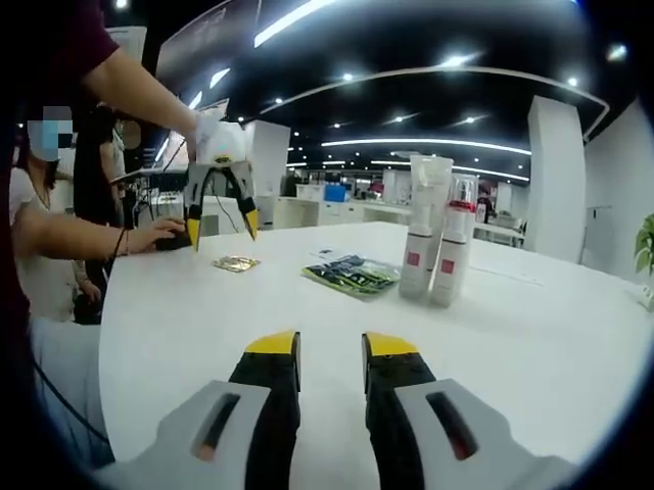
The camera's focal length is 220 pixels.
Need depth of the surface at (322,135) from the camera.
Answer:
Approximately 504.4 centimetres
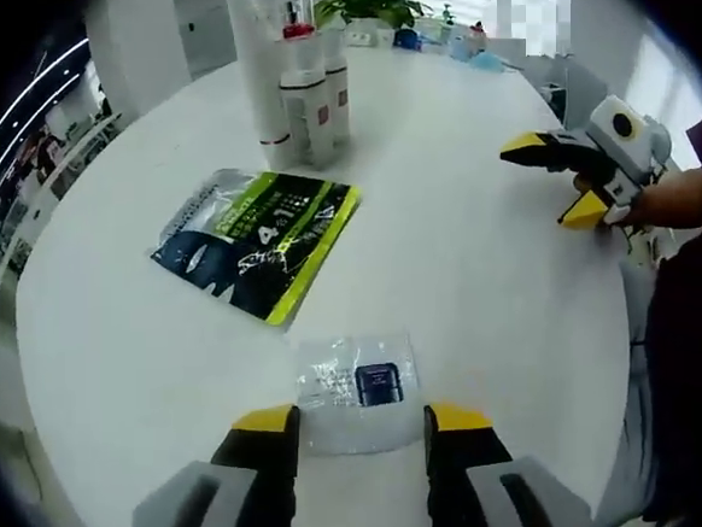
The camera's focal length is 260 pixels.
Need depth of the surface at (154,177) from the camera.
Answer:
Approximately 24.0 centimetres
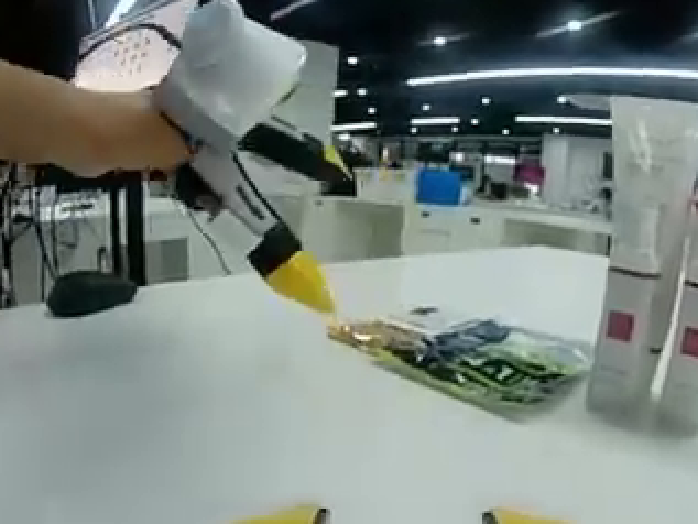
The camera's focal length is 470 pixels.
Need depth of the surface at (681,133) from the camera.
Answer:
Approximately 21.4 centimetres
